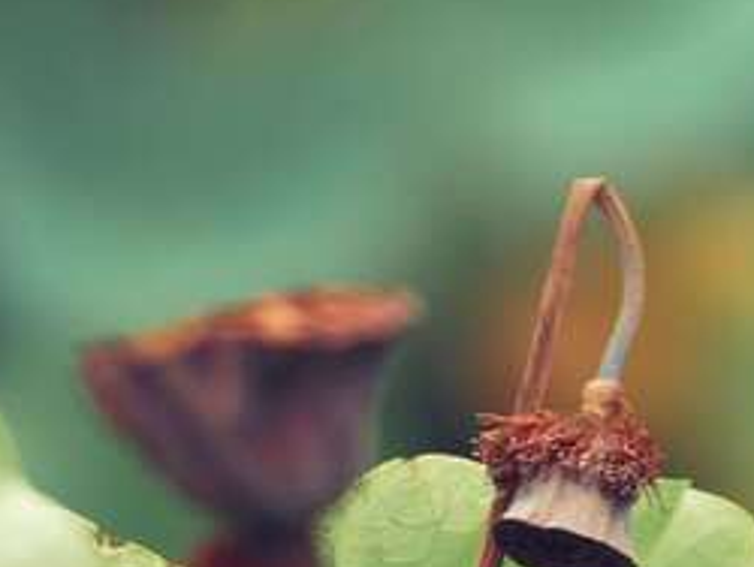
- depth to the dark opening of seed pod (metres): 1.4
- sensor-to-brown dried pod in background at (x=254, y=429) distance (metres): 1.1
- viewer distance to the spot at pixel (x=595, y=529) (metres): 1.4
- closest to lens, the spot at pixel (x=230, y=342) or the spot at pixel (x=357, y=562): spot at pixel (x=230, y=342)
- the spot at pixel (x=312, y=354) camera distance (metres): 1.1
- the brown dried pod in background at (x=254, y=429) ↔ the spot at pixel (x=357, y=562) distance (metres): 0.3
